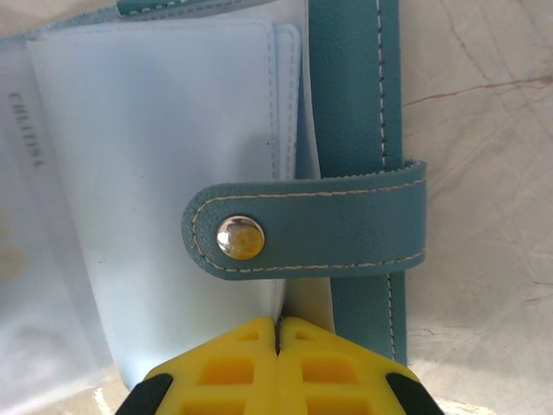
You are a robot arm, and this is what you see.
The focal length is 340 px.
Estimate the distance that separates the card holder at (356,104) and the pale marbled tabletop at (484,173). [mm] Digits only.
32
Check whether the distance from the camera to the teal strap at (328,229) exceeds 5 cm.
Yes.
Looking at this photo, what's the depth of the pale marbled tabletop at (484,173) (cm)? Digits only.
7
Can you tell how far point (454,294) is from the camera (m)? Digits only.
0.08
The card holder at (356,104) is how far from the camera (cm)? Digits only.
7
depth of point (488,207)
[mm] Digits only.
74
